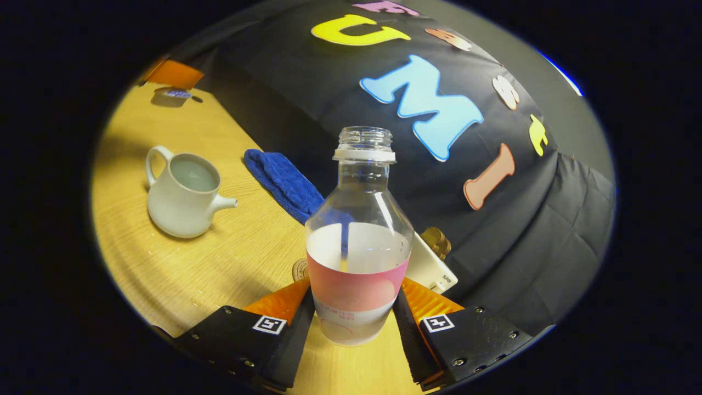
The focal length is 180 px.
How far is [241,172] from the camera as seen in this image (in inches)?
12.02

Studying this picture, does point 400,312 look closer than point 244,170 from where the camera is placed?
Yes

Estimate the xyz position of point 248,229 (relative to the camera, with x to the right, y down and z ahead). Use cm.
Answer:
(-14.8, 4.3, 21.4)

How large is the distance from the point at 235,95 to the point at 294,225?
1.841 feet

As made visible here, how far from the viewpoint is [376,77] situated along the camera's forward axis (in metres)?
0.378

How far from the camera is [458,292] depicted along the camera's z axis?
0.590 metres

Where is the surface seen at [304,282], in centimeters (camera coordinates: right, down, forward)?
(-3.7, 6.9, 11.6)

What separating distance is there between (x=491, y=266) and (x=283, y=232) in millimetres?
868

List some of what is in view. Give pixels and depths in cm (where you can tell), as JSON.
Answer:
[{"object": "teapot", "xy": [181, 201]}, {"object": "wooden table", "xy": [236, 263], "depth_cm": 15.3}]

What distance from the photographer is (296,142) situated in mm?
436

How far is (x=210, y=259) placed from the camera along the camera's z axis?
0.413 feet

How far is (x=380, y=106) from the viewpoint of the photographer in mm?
409

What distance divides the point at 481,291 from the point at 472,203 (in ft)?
1.472

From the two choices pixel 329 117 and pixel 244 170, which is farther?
pixel 329 117

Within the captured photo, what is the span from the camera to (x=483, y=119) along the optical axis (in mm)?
430

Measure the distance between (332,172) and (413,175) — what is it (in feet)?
0.750

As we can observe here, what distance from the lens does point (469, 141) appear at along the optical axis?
0.450 metres

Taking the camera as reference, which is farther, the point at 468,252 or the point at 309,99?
the point at 468,252
